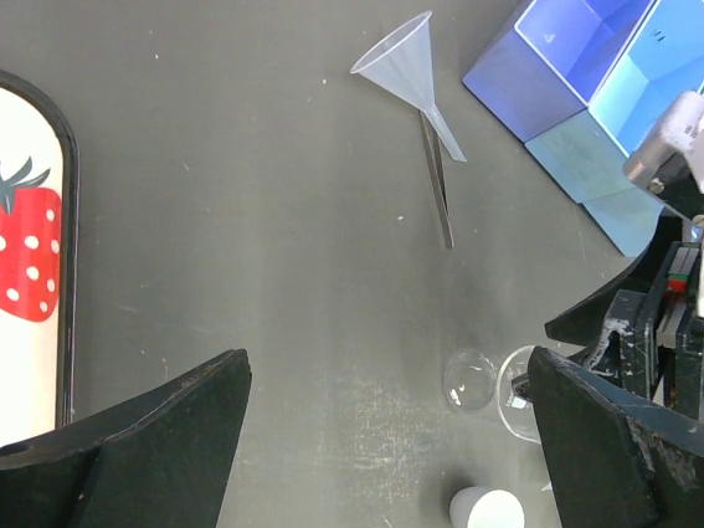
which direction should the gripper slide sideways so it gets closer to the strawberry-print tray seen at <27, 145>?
left
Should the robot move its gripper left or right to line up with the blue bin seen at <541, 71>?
right
